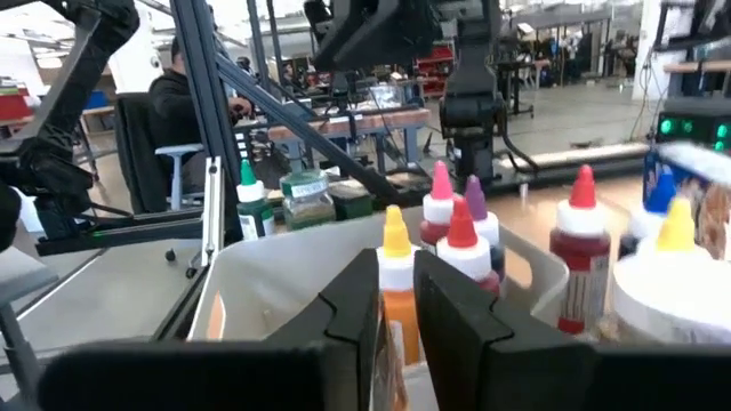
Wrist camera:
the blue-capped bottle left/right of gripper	Right.
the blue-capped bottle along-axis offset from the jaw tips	10.0 centimeters.
